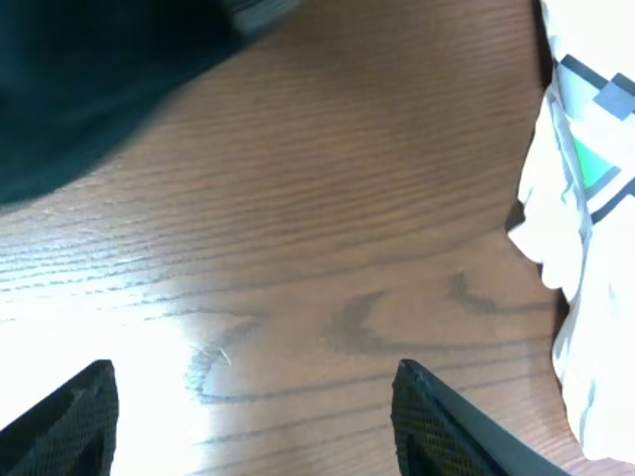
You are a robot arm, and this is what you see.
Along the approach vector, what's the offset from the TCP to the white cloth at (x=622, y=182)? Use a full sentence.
In the gripper's forward direction, the gap from the tips to the white cloth at (x=622, y=182) measures 0.174 m.
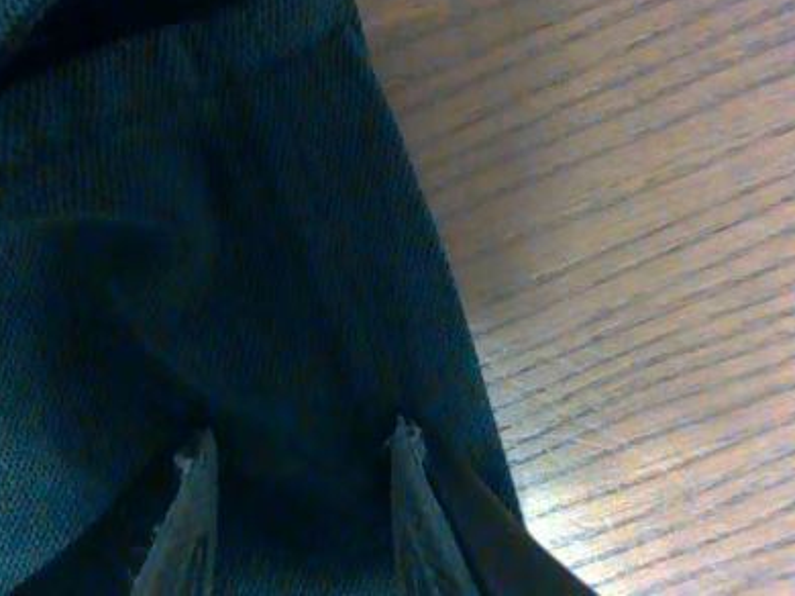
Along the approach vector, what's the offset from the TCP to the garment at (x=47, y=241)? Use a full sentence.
In the gripper's forward direction, the gap from the tips to the garment at (x=47, y=241) measures 0.009 m.
